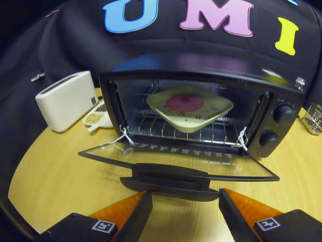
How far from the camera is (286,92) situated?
0.140 m

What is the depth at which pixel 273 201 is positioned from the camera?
0.153m

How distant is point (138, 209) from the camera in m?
0.097

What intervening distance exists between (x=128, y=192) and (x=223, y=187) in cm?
17.4

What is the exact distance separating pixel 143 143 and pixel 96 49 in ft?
2.312

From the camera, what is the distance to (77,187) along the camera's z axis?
0.233 m

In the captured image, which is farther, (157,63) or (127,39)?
(127,39)

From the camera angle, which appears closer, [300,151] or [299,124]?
[300,151]

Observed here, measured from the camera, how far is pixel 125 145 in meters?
0.295

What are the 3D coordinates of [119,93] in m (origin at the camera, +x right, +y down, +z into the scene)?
(-0.072, -0.056, 0.236)

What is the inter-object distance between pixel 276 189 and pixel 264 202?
0.152 ft

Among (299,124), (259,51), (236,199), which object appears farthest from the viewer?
(259,51)

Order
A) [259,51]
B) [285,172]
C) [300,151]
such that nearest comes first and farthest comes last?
1. [285,172]
2. [300,151]
3. [259,51]

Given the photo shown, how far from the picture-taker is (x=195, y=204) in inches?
7.42

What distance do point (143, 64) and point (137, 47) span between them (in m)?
0.518

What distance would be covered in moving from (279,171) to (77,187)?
0.444m

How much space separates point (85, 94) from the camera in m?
0.441

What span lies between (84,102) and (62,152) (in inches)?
8.20

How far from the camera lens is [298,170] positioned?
188 mm

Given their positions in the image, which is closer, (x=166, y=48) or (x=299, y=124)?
(x=299, y=124)

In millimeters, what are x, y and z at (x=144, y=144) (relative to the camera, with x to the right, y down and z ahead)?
(-35, 55, 292)

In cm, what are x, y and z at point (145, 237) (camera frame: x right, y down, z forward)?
(-3.6, 20.4, 14.5)

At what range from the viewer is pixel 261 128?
187mm
